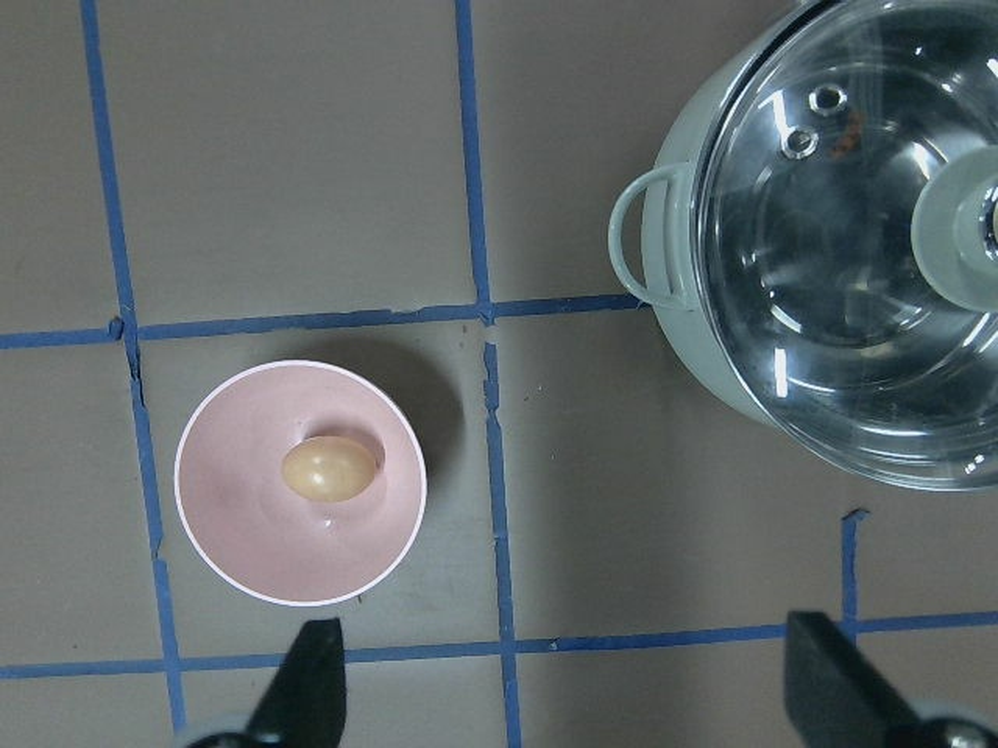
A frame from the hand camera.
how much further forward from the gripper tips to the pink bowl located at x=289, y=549 30.1 centimeters
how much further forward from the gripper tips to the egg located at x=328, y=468 28.9 centimeters
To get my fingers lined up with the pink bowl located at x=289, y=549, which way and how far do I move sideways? Left: 15.4 centimeters
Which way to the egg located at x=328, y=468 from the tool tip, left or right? Left
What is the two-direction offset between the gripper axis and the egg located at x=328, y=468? Left: 12.4 centimeters / down: 3.3 centimeters
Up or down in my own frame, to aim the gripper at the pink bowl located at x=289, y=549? Down
